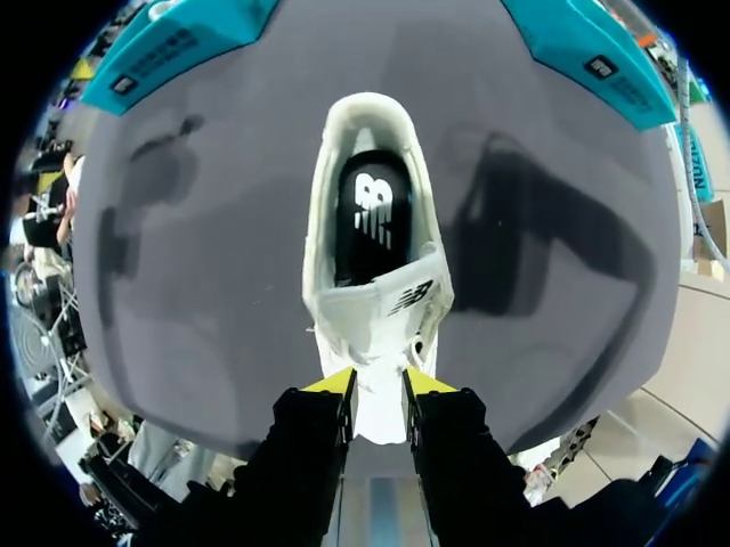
more distant of point (276, 285) / the insole at (370, 218):
point (276, 285)
point (387, 486) depth value:
30 cm
point (226, 262) distance from lens:
22 cm
point (496, 427) camera range:
27 cm
point (422, 90) distance from lens:
20 cm
camera-to-point (512, 269) distance:
23 cm
depth to point (413, 88):
20 cm
